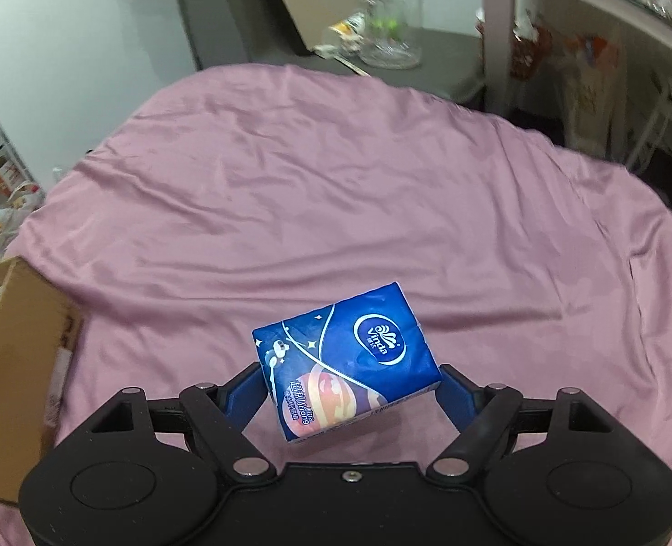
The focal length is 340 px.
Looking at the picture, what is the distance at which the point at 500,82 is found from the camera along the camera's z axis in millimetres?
465

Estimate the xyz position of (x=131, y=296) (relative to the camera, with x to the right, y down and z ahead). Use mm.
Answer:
(-170, 18, 247)

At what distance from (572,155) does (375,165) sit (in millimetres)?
231

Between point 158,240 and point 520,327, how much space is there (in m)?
0.316

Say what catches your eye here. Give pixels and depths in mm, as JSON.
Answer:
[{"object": "purple bedsheet", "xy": [342, 191], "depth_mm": 299}, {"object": "blue Vinda tissue pack", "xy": [342, 358], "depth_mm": 121}]

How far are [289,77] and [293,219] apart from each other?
0.275 meters

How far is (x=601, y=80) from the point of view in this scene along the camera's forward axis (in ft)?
1.342

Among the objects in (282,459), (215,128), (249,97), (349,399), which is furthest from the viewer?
(249,97)

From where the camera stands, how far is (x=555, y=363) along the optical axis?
19.6 cm

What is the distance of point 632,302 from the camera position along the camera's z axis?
203mm

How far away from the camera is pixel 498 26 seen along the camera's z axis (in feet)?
1.080

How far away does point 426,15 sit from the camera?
66.7 centimetres

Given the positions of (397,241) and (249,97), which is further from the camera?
(249,97)

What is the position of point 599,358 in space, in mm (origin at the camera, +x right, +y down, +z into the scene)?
(194, 61, 190)

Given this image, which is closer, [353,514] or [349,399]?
[353,514]

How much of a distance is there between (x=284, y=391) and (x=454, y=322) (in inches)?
5.60

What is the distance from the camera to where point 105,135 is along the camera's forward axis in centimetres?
111.5

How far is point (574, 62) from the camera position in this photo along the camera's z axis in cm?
44.0
